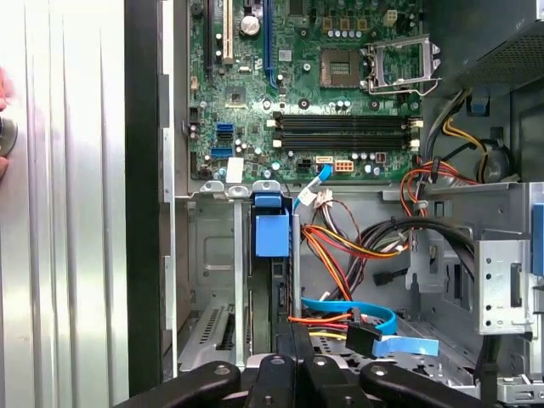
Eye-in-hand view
**Question:** how far away is the disk at (272,234) from the camera in this shot
**Answer:** 21.3 centimeters

**Question:** Looking at this photo, what's the depth of the surface at (372,190)?
**Answer:** 36.7 centimeters

**Question:** What depth would a depth sensor at the camera report for the surface at (468,346)?
**Answer:** 27.9 centimeters

